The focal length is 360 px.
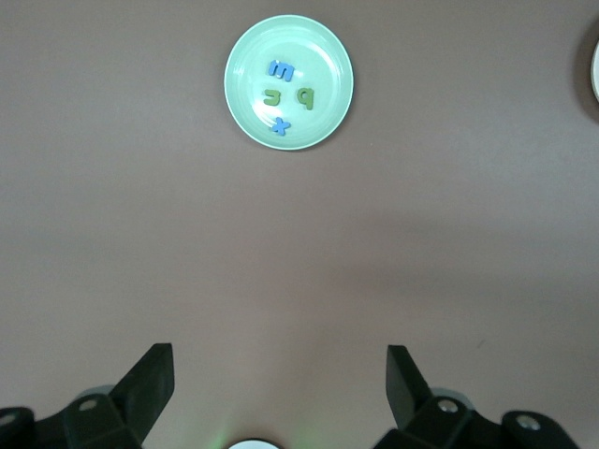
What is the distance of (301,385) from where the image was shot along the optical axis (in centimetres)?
67.7

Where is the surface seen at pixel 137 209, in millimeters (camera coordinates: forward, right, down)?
(625, -286, -34)

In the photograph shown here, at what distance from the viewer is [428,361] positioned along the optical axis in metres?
0.661

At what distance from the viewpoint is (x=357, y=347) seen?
660 millimetres

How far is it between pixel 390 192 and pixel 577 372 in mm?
483

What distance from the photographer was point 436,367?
2.174 ft

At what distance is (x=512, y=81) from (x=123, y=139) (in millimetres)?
642

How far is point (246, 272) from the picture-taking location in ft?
2.101

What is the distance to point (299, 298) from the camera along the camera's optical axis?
647 millimetres

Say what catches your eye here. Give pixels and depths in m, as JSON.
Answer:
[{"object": "green plate", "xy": [328, 61], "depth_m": 0.569}]

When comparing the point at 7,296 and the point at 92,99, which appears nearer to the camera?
the point at 92,99

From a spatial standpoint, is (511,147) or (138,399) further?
(511,147)

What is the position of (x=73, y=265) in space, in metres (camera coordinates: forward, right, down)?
(0.646, -0.411, 0.066)

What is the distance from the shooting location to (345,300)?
2.116 ft

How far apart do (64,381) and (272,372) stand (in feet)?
1.318

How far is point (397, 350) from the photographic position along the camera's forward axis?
14.2 centimetres

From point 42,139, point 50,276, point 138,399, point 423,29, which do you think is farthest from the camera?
point 50,276

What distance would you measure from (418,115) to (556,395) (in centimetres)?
57.3
